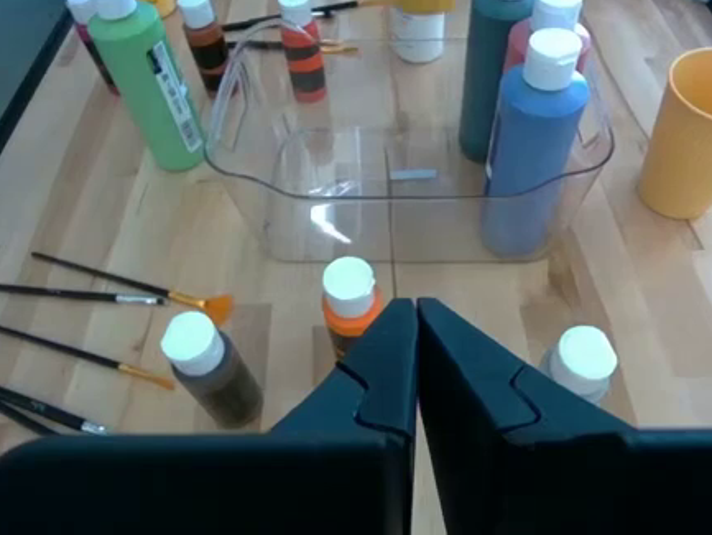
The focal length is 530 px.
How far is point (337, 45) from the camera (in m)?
0.567
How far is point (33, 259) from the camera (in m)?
0.421
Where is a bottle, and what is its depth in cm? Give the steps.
Location: (125, 27)
Edges: (117, 83), (171, 56)
Span in pixels = √((171 − 117)² + (83 − 56)²) = 60 px
True span ≈ 4.5 cm
Distance from the camera = focal length × true span ÷ span in pixels = 530 × 4.5 ÷ 60 = 39.8 cm
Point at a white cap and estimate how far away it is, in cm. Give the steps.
Location: (191, 343)
Edges: (171, 321), (216, 366)
Span in pixels = √((216 − 171)² + (366 − 321)²) = 64 px
True span ≈ 3.2 cm
Distance from the camera = focal length × true span ÷ span in pixels = 530 × 3.2 ÷ 64 = 26.5 cm
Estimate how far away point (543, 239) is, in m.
0.364
